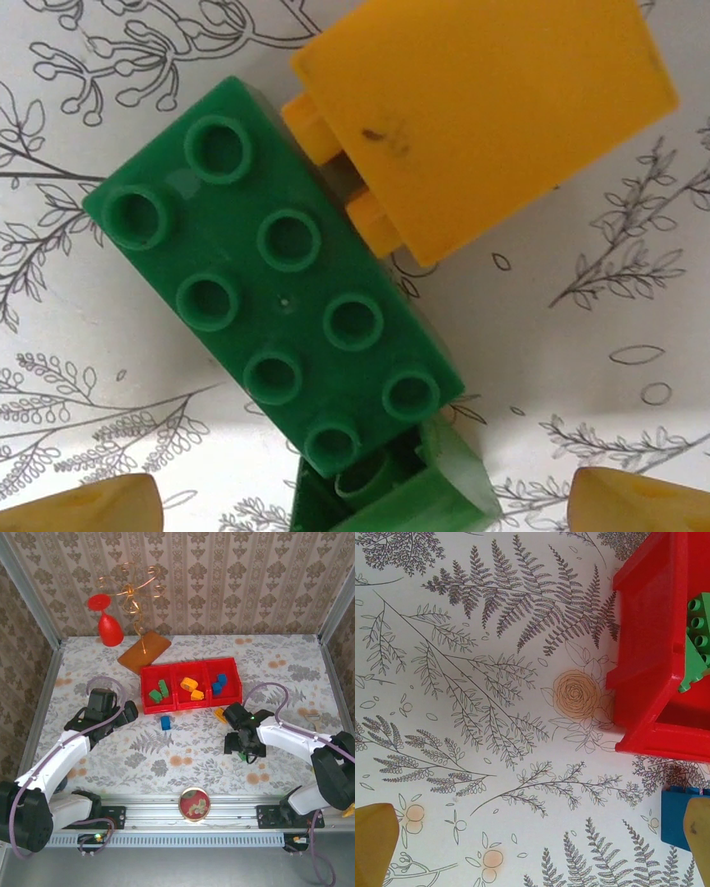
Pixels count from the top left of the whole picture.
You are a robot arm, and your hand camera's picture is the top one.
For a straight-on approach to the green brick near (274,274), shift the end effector 1.5 centimeters left and 4.3 centimeters up.
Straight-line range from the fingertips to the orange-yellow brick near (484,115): 6.9 centimeters.
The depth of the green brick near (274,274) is 7.8 centimeters.
